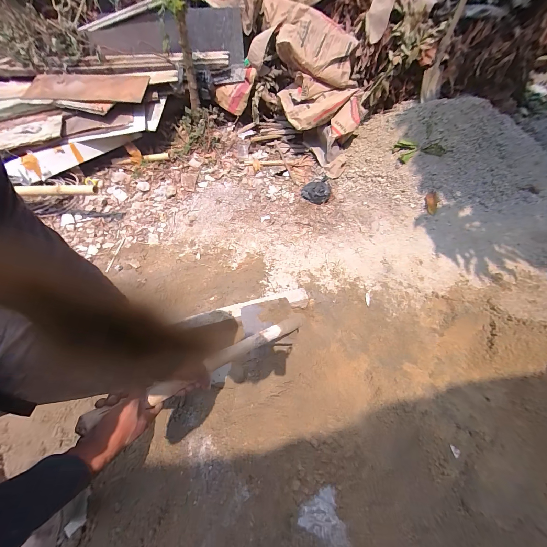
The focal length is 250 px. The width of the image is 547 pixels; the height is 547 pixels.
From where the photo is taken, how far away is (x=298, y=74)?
5.915 ft

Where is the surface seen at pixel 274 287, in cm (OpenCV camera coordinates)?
(0.5, 7.9, 138.3)

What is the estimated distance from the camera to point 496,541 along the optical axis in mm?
806

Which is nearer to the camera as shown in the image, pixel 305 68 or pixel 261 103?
pixel 305 68

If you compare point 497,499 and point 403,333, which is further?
point 403,333

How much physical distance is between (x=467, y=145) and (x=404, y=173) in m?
0.679

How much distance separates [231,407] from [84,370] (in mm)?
536

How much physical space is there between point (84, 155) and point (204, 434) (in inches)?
77.76

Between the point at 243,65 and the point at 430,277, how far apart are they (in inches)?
80.62

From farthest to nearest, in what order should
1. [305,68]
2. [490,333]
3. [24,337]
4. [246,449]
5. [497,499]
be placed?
[305,68]
[490,333]
[497,499]
[246,449]
[24,337]

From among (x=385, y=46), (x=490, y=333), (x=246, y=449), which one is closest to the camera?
(x=246, y=449)

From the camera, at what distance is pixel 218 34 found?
1896 millimetres

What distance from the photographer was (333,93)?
178.8cm

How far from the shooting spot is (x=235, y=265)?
147.3 centimetres

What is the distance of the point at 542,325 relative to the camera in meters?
1.112

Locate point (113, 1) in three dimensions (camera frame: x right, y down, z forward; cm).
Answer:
(-116.5, -198.4, 181.9)

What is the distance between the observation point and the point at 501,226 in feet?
5.858

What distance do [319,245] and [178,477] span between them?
1.282 meters

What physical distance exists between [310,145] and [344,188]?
1.569ft

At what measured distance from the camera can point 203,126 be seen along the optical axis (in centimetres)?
202.1

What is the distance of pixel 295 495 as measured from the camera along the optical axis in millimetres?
749

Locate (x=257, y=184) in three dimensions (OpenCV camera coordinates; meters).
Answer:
(-0.122, -0.666, 1.871)
